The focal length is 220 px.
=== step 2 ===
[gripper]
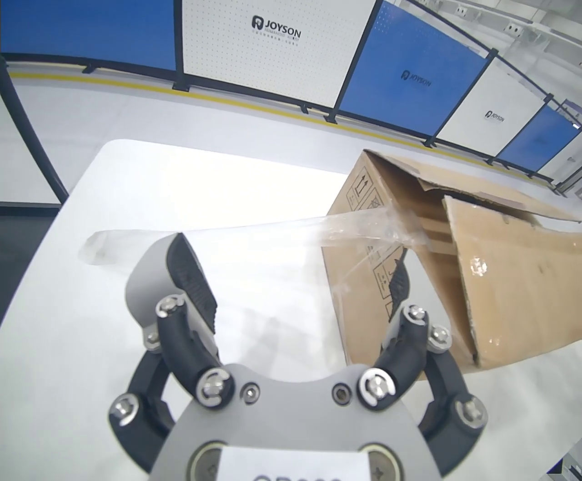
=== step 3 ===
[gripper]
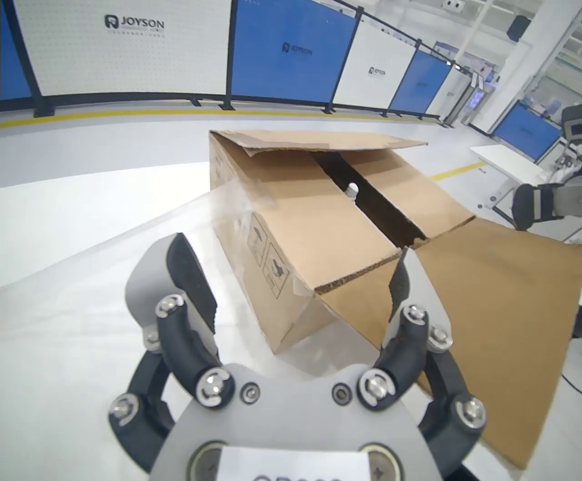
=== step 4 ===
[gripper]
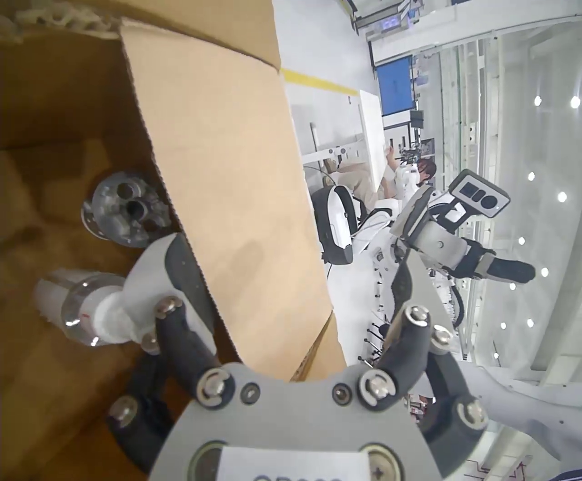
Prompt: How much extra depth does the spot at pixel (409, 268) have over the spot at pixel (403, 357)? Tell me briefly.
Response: 0.04m behind.

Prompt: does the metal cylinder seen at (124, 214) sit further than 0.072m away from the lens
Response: yes

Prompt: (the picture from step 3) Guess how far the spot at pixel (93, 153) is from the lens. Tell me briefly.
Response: 1.35m, roughly.

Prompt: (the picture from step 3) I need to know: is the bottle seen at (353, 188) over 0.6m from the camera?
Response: no

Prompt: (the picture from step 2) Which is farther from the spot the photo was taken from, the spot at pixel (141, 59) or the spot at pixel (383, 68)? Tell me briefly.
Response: Farther: the spot at pixel (383, 68)

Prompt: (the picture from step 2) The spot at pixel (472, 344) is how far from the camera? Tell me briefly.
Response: 0.14m.

